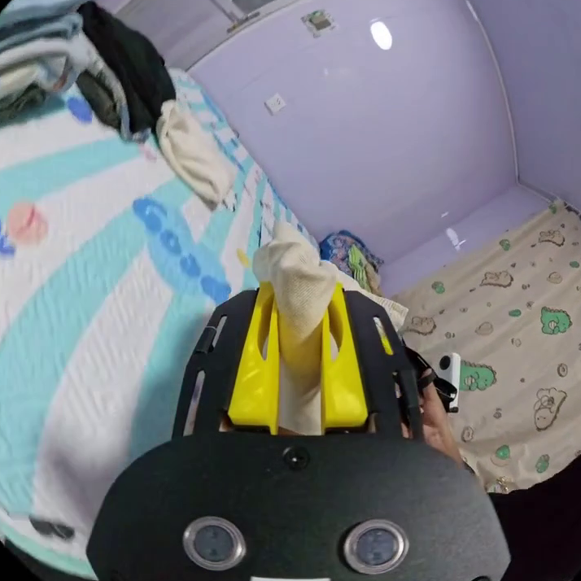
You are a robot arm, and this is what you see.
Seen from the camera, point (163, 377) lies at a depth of 27 centimetres.
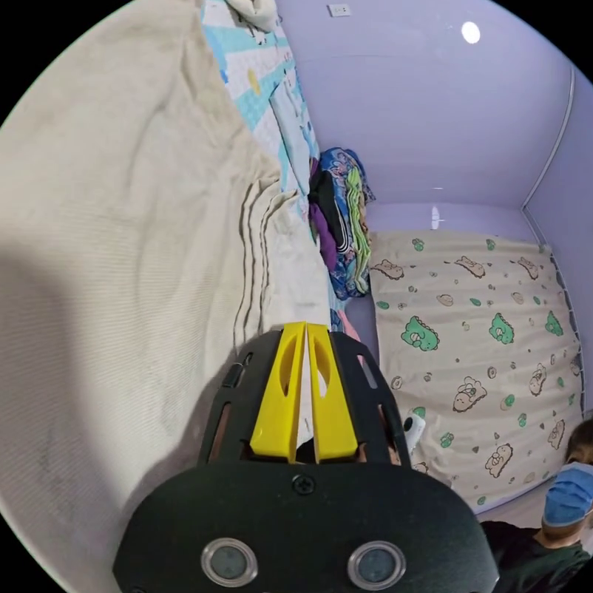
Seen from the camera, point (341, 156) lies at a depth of 151 centimetres.
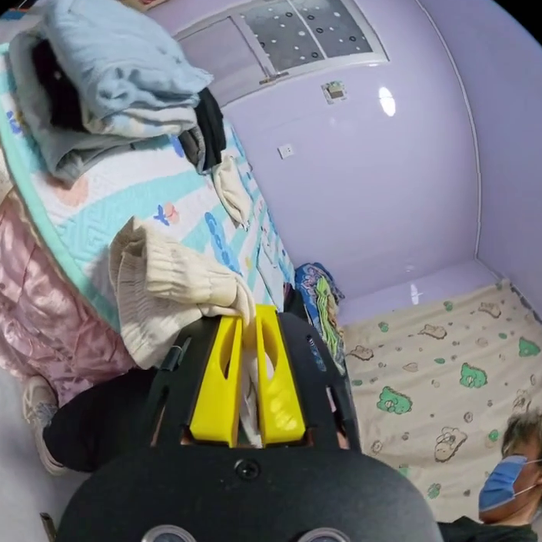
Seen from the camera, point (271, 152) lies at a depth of 195 centimetres.
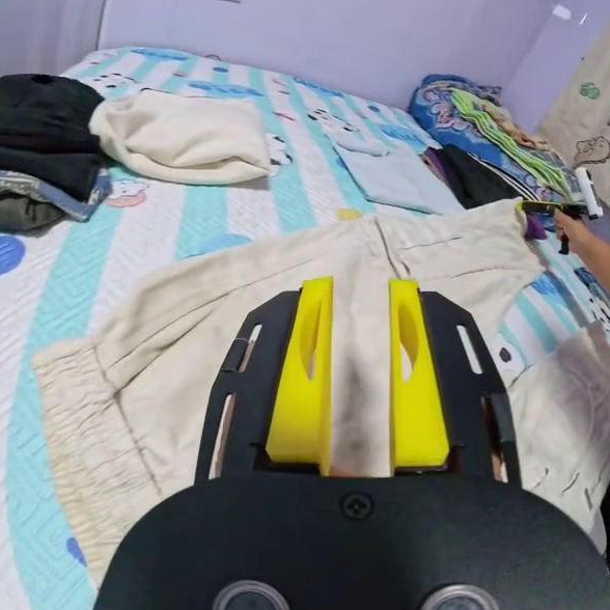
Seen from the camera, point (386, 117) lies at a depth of 127 centimetres.
